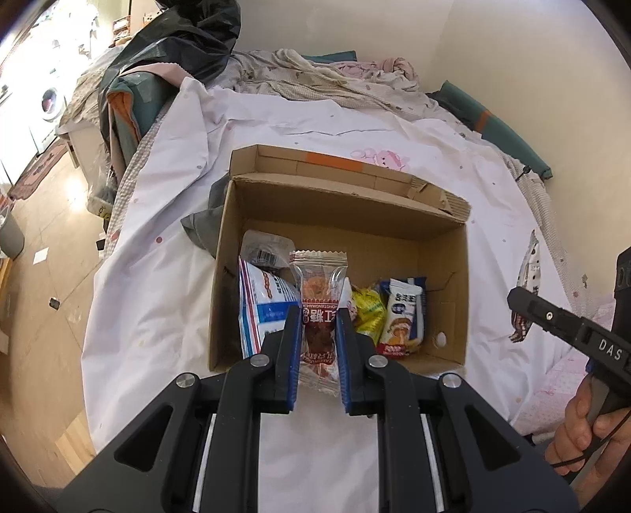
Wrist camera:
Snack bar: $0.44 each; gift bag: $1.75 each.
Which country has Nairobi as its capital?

Kenya

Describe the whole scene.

An open cardboard box holding several wrapped snacks sits on a white sheet with rumpled bedding around it. Black gripper arms reach in from the bottom with a clear and dark red wrapped item between their blue tips, while a hand holds another black gripper at the right. A tiled floor and a bright area are visible at the left.

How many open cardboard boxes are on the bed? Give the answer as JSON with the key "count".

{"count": 1}

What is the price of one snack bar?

$0.44

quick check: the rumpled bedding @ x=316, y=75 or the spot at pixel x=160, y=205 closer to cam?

The spot at pixel x=160, y=205, I think.

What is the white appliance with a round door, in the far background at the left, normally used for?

It is normally used for washing clothes.

